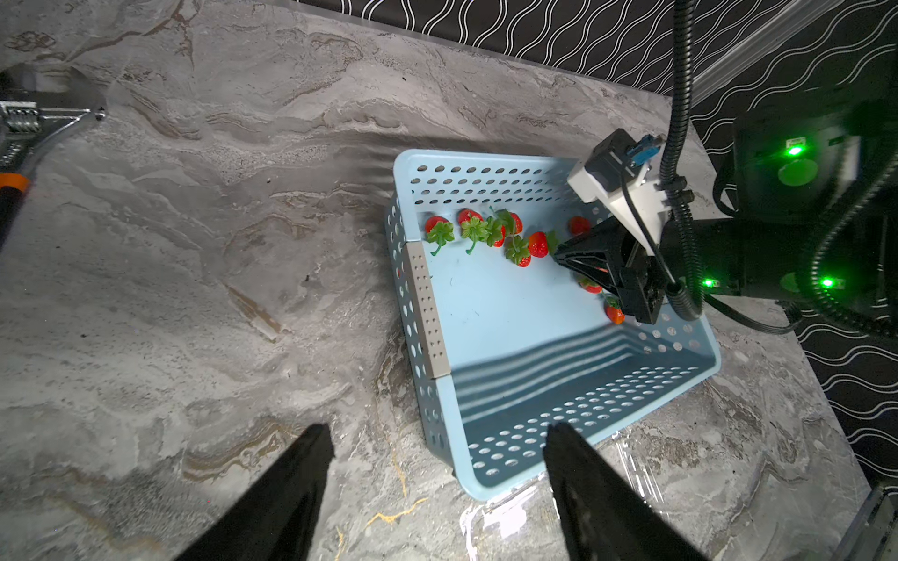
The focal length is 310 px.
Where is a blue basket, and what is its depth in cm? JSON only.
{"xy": [522, 357], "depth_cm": 30.8}
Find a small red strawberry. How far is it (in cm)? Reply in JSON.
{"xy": [587, 283], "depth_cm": 36.1}
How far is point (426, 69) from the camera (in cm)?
37.9
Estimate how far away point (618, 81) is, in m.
0.608
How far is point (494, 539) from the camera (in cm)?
24.7
